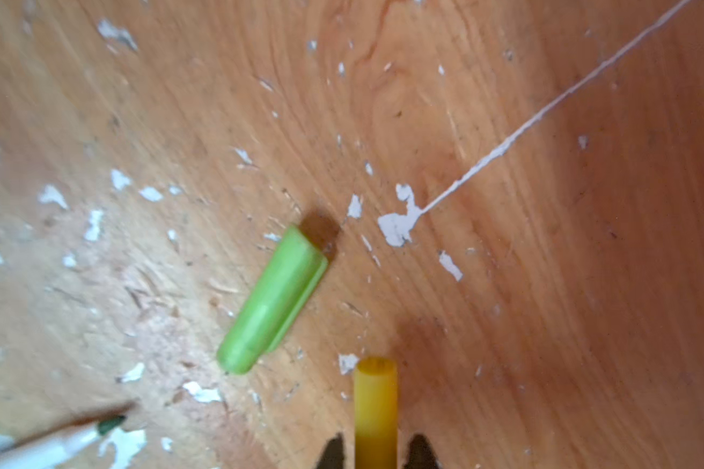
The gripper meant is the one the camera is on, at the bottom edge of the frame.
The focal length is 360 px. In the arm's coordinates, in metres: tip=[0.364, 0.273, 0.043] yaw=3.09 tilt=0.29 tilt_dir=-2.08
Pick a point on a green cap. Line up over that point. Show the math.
Green cap: at (289, 279)
Going straight down, the gripper lands at: (372, 455)
Error right in the picture ≈ -0.020 m
Error up in the picture ≈ 0.042 m
Picture right, in the arm's axes = (cos(yaw), sin(yaw)) = (cos(3.09), sin(3.09)) = (-0.999, 0.052)
Picture up, in the arm's axes = (-sin(yaw), cos(yaw)) = (-0.052, -0.999)
Move = error right × picture right + error up × picture up = -0.020 × (-0.999, 0.052) + 0.042 × (-0.052, -0.999) = (0.018, -0.043) m
Target = tip + move = (0.364, 0.273) + (0.018, -0.043) = (0.382, 0.230) m
Distance to move = √(0.018² + (-0.043)²) = 0.047 m
Lined up before moving (within 0.02 m)? 0.047 ≥ 0.02, so no
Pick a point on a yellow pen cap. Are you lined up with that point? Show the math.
Yellow pen cap: at (375, 386)
Going straight down, the gripper lands at: (372, 455)
Error right in the picture ≈ 0.000 m
Error up in the picture ≈ 0.020 m
Picture right, in the arm's axes = (cos(yaw), sin(yaw)) = (cos(3.09), sin(3.09)) = (-0.999, 0.052)
Picture up, in the arm's axes = (-sin(yaw), cos(yaw)) = (-0.052, -0.999)
Move = error right × picture right + error up × picture up = 0.000 × (-0.999, 0.052) + 0.020 × (-0.052, -0.999) = (-0.001, -0.020) m
Target = tip + move = (0.364, 0.273) + (-0.001, -0.020) = (0.363, 0.253) m
Distance to move = √((-0.001)² + (-0.020)²) = 0.02002 m
Lined up (within 0.02 m)? 0.02002 ≥ 0.02, so no
